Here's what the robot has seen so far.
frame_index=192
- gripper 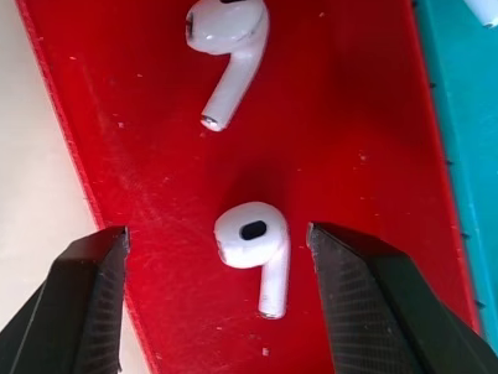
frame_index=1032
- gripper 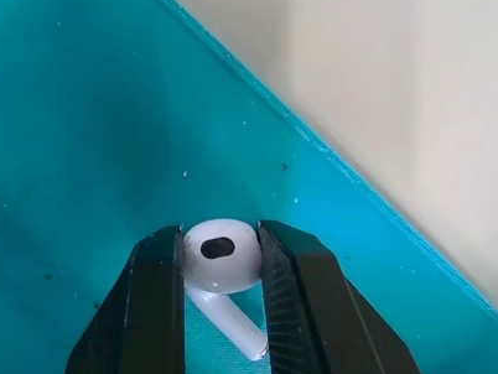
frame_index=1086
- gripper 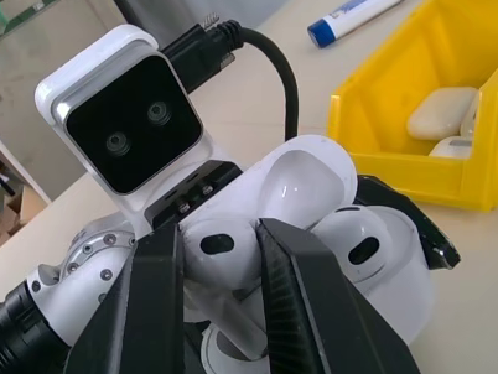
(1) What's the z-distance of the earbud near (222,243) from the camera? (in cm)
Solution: 9.9 centimetres
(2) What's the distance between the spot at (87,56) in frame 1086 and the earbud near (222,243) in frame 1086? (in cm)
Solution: 10.2 centimetres
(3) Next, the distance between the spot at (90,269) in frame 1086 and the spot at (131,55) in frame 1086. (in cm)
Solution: 10.8 centimetres
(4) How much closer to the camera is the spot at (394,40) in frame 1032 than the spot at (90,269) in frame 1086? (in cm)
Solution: 8.0 centimetres
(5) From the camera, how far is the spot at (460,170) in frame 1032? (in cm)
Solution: 14.5 centimetres
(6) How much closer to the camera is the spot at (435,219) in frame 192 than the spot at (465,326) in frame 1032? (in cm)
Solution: 2.2 centimetres
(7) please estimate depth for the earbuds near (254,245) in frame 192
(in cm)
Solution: 12.3 centimetres
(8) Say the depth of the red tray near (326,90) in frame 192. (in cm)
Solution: 14.2 centimetres
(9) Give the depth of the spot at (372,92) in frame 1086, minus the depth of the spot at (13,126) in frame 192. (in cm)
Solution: 25.3 centimetres
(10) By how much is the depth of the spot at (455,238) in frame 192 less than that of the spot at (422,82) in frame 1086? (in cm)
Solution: 28.8 centimetres
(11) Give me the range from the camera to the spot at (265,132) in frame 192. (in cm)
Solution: 14.1 centimetres
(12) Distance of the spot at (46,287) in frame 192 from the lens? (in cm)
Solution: 6.9 centimetres
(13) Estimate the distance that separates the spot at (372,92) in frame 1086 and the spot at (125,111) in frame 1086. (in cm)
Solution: 25.3 centimetres
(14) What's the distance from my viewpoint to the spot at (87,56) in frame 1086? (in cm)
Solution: 16.6 centimetres
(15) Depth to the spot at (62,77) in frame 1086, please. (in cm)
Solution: 16.2 centimetres
